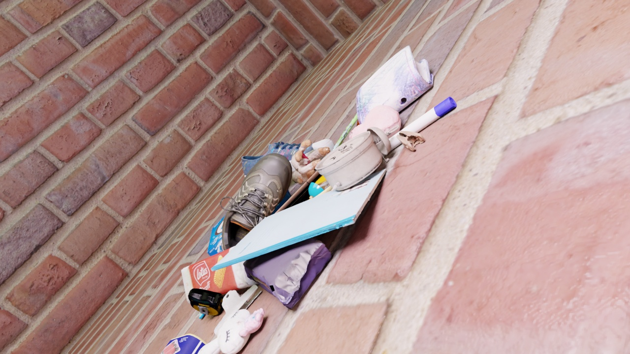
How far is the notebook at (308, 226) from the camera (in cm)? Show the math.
Endpoints: (212, 269), (384, 170)
Actual size ≈ 30.4 cm
Apparent size = sqrt((384 - 212)^2 + (269 - 170)^2) = 198 px
Focal length ≈ 450 px
Depth = focal length * actual size / apparent size = 450 * 30.4 / 198 = 69.1 cm
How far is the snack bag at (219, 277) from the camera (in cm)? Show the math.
Endpoints: (183, 283), (244, 266)
Actual size ≈ 12.0 cm
Apparent size = sqrt((244 - 183)^2 + (283 - 266)^2) = 63 px
Depth = focal length * actual size / apparent size = 450 * 12.0 / 63 = 85.7 cm
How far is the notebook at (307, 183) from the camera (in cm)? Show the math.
Endpoints: (343, 138), (277, 212)
Actual size ≈ 20.2 cm
Apparent size = sqrt((343 - 277)^2 + (212 - 138)^2) = 99 px
Depth = focal length * actual size / apparent size = 450 * 20.2 / 99 = 91.8 cm
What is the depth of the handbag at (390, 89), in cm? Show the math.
Endpoints: (357, 114), (427, 60)
Actual size ≈ 17.6 cm
Apparent size = sqrt((427 - 357)^2 + (114 - 60)^2) = 88 px
Depth = focal length * actual size / apparent size = 450 * 17.6 / 88 = 90.0 cm
